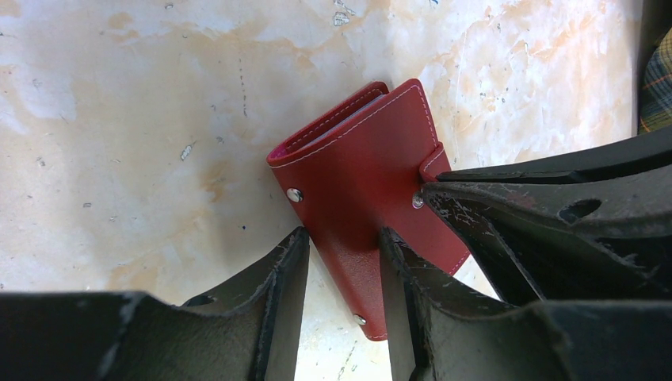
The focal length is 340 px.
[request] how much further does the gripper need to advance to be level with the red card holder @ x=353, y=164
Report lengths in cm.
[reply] 1.4 centimeters
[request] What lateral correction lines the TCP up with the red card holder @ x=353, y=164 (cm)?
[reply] right: 0.5 centimeters
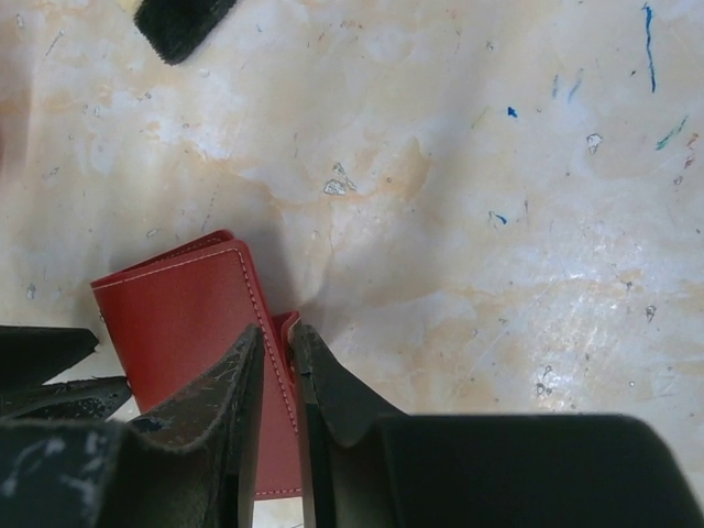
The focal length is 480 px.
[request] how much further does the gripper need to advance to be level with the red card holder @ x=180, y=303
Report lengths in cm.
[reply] 2.9 centimeters
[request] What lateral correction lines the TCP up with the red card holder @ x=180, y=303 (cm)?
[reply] left: 4.0 centimeters
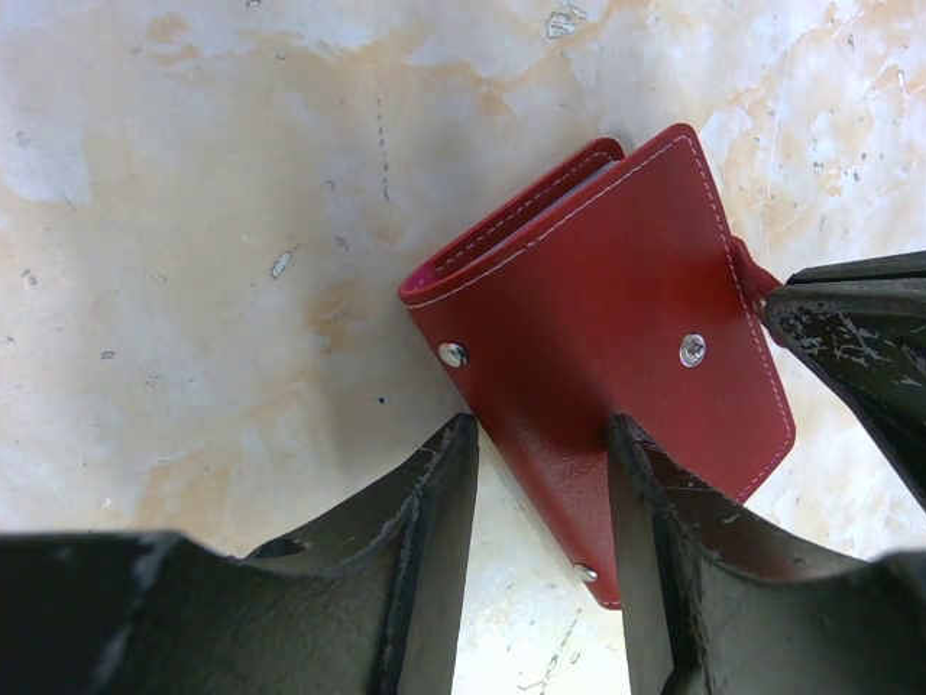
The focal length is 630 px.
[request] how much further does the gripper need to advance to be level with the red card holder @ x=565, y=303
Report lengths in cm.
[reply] 1.5 centimeters
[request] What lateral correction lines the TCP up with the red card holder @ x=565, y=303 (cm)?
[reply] right: 0.6 centimeters
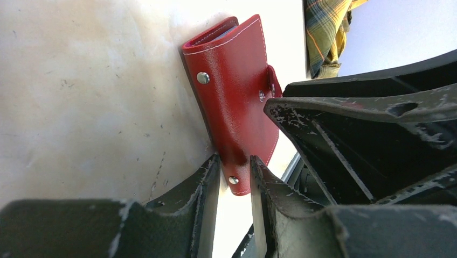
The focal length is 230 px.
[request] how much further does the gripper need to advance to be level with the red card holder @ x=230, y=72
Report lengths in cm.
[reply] 2.4 centimeters
